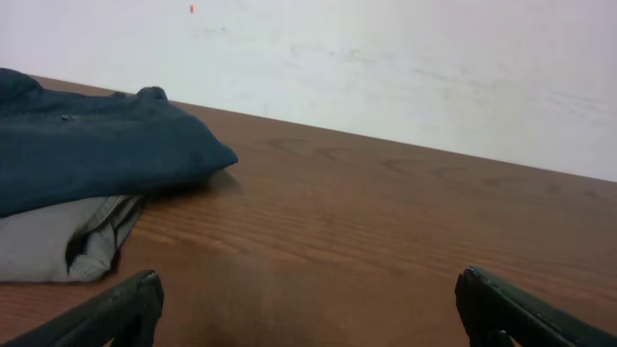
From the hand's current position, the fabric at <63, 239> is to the left.
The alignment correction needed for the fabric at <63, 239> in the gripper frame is 0.19 m to the left and 0.07 m down.
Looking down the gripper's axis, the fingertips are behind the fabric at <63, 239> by 0.12 m.
